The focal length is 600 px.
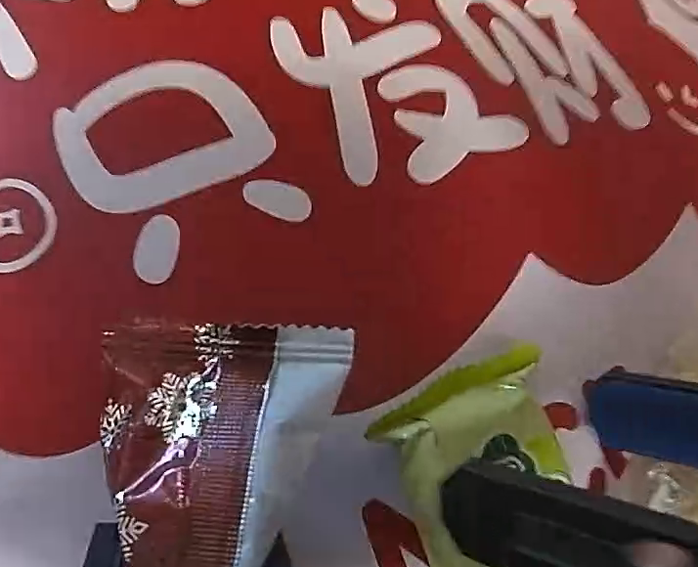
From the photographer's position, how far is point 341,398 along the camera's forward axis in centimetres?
14.2

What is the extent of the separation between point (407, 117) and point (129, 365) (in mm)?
114

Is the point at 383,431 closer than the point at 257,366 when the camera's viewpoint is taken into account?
No

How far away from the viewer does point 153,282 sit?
14.3 cm

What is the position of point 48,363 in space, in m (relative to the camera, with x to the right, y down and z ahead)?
(-0.072, 0.018, 0.130)

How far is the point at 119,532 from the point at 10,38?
6.48 inches

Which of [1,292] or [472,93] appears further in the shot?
[472,93]

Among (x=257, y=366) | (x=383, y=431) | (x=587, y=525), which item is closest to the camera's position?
(x=587, y=525)

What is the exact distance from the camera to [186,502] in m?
0.096

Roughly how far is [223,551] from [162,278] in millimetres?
74

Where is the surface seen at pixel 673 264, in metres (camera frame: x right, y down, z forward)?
(0.110, -0.011, 0.182)

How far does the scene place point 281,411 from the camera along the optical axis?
105 mm

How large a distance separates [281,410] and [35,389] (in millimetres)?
66

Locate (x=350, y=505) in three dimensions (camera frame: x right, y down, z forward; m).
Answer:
(0.002, 0.051, 0.132)

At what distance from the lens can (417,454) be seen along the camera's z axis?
0.126m

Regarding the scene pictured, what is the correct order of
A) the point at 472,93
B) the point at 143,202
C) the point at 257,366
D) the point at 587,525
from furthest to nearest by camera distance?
the point at 472,93, the point at 143,202, the point at 257,366, the point at 587,525

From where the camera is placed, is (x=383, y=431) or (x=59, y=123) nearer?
(x=383, y=431)

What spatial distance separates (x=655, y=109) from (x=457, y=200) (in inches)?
4.43

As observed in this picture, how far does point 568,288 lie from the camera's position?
0.550 ft

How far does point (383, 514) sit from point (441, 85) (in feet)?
0.427

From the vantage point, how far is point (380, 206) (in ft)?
0.538

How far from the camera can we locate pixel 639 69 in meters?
0.218

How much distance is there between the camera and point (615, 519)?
7.8 centimetres
